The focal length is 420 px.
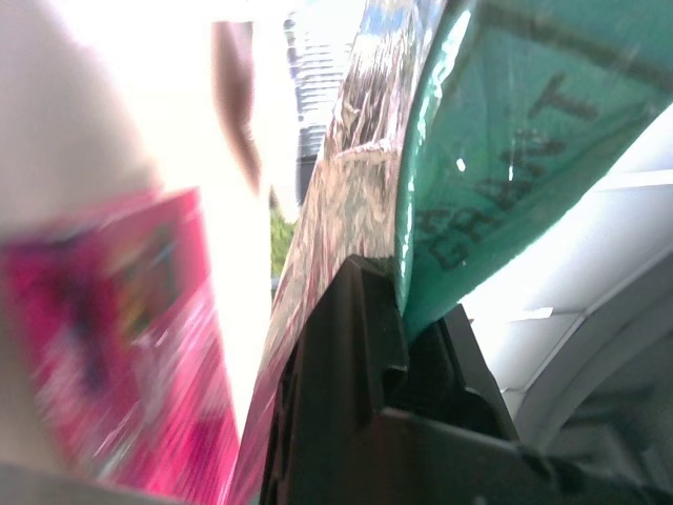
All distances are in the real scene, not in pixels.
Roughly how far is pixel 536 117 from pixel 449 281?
3.1cm

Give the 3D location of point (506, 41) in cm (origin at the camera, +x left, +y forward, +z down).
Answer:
(-2.9, 7.0, -3.6)

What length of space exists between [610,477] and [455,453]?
0.021 metres

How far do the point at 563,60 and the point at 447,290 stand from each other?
0.043 metres

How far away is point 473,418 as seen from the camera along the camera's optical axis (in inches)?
2.49

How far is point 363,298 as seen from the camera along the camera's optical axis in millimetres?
66

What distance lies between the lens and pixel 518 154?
0.066m

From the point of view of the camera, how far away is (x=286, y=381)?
2.83 inches

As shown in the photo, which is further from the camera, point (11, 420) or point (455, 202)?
point (11, 420)

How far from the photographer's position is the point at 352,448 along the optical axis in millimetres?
57

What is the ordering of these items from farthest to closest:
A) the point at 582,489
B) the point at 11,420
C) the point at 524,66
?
the point at 11,420, the point at 524,66, the point at 582,489

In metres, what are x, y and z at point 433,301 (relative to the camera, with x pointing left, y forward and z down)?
(-0.016, 0.069, 0.008)

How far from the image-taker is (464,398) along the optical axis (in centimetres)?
6.3

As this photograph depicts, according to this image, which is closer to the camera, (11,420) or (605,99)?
(605,99)

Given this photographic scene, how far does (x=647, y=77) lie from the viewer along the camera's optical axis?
0.067 meters

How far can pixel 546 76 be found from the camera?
0.069 m

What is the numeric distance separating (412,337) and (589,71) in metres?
0.053

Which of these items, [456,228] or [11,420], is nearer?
[456,228]

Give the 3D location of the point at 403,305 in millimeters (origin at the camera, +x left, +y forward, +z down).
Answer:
(-11, 69, 9)

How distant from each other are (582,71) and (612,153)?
1.5 centimetres

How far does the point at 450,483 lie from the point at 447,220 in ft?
0.121

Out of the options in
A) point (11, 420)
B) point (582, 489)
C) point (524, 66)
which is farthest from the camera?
point (11, 420)

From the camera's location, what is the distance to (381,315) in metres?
0.064
